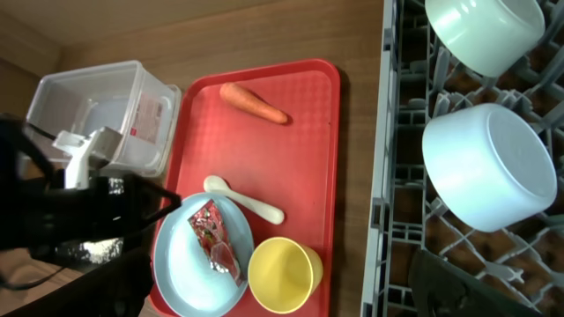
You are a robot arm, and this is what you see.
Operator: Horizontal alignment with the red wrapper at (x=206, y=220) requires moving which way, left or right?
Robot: Left
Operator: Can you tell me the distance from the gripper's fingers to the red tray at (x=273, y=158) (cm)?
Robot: 34.8 cm
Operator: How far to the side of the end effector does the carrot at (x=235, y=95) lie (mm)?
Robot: 73 mm to the left
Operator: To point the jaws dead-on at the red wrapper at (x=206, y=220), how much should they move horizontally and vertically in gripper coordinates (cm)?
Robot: 11.5 cm to the left and 20.3 cm down
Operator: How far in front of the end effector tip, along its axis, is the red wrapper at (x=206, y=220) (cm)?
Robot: 29.2 cm
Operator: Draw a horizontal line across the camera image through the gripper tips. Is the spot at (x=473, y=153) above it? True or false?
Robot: True
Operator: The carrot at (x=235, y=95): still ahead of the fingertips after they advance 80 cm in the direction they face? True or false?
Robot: False
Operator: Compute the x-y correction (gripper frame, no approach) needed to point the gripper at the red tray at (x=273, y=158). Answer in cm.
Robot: 1.1 cm to the left and 11.3 cm down
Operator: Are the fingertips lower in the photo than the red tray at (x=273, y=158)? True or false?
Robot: True
